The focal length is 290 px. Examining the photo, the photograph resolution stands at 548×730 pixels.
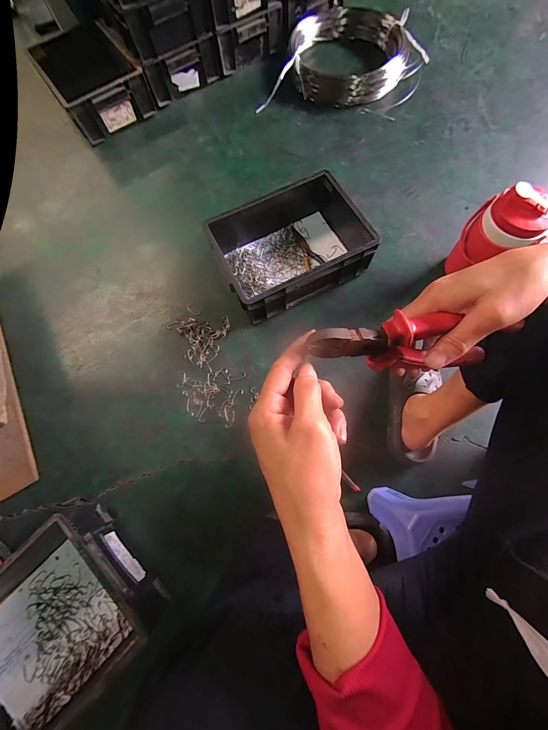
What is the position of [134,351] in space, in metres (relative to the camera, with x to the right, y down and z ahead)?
(-0.342, -0.033, 0.704)

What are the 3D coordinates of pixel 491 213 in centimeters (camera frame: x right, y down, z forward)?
(42.4, -29.5, 54.8)

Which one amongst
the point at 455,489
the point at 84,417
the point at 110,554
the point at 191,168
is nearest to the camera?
the point at 110,554

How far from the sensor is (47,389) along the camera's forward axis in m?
0.68

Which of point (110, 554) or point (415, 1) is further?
point (415, 1)

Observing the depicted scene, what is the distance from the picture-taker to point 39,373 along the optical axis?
0.70 metres

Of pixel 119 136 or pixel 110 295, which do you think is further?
pixel 119 136

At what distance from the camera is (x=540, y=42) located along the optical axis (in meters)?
0.93

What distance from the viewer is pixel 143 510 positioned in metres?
0.60

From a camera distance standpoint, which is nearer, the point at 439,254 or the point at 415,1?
the point at 439,254

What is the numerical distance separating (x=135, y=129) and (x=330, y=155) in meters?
0.64

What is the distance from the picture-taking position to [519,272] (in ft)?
0.63

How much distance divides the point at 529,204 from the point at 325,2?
1068mm

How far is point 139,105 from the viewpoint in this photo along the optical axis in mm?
900

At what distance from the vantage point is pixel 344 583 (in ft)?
0.55

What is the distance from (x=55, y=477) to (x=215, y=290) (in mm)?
555

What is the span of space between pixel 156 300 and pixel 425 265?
0.70 m

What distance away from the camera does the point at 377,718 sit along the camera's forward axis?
0.16m

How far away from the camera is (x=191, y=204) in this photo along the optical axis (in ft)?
2.77

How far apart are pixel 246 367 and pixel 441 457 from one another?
459 mm

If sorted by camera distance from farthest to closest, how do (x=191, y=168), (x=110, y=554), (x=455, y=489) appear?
(x=191, y=168) → (x=455, y=489) → (x=110, y=554)

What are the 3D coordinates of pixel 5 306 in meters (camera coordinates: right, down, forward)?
(-0.707, -0.154, 0.764)

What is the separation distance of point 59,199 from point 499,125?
1348 millimetres
